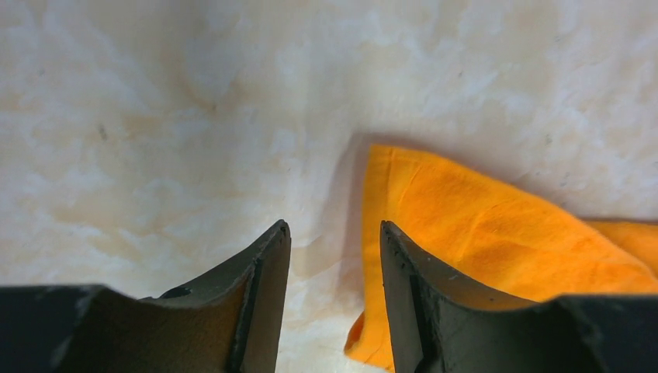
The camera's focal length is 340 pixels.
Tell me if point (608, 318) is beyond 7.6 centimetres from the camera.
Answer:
no
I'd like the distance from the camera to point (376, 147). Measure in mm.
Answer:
188 millimetres
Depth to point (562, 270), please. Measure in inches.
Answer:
10 inches
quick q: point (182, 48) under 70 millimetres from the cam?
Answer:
no
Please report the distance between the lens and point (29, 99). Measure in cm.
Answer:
15 centimetres
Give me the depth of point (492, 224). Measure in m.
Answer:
0.22 metres
